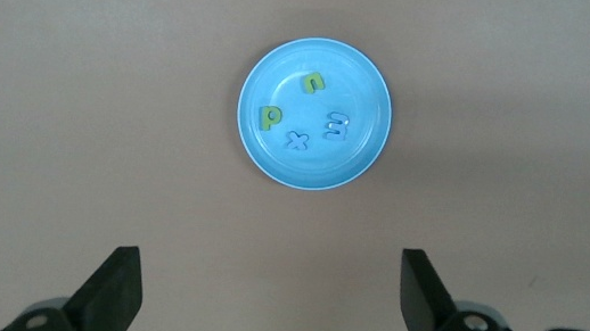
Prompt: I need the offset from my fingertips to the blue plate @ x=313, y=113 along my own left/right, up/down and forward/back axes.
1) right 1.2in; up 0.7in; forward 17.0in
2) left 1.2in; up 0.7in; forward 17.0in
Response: 1)

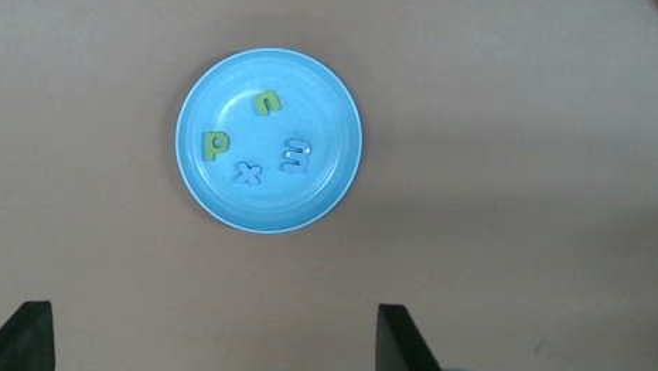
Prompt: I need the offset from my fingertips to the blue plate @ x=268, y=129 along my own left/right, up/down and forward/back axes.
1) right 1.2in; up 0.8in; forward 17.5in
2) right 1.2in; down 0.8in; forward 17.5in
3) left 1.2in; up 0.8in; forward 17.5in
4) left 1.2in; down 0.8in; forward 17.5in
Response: 1)

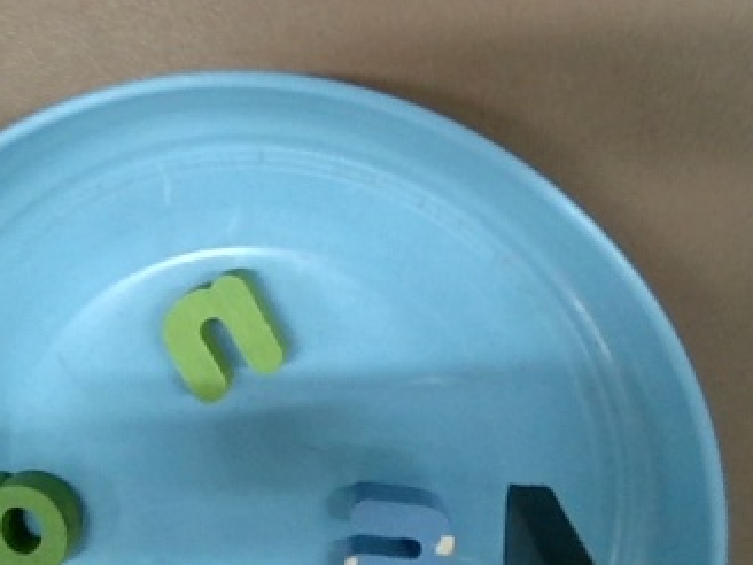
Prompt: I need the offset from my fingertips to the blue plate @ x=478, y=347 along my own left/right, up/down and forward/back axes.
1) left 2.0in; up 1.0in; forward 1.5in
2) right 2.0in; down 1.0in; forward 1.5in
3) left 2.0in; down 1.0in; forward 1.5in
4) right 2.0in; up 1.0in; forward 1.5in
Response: 4)

